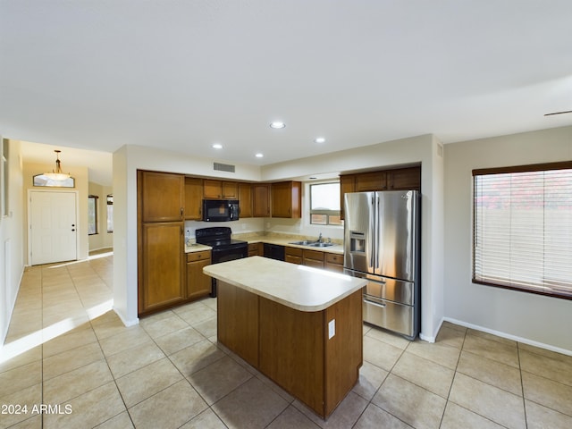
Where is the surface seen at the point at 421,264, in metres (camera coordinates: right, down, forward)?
(1.65, 0.61, 2.90)

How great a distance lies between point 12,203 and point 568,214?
802cm

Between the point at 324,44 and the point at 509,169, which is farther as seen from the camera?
the point at 509,169

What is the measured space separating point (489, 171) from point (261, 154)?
10.1ft

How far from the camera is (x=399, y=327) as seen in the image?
2939 mm

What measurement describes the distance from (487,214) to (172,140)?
4.16 metres

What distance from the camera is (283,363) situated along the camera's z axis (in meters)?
2.06

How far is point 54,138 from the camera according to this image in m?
2.90

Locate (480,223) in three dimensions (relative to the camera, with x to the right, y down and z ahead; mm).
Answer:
(2518, 122, 3092)

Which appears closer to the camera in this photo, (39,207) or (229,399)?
(229,399)

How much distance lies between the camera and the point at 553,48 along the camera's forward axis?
129 cm

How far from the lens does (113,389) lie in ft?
6.93

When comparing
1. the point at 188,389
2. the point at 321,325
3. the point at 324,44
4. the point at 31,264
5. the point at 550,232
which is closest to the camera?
the point at 324,44

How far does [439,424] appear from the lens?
1772 millimetres

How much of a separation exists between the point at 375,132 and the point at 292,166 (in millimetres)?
1875

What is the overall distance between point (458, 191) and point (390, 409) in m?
2.69

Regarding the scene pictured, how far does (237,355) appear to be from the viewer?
258 cm

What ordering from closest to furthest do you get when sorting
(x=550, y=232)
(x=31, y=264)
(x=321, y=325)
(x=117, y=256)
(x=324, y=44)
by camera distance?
1. (x=324, y=44)
2. (x=321, y=325)
3. (x=550, y=232)
4. (x=117, y=256)
5. (x=31, y=264)

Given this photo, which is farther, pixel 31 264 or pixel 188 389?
pixel 31 264

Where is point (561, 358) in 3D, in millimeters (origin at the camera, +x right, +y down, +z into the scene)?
(2903, 1520, 2514)

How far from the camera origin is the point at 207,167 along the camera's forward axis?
4.09m

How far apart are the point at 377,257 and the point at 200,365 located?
7.76 feet

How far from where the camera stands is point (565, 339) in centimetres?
259
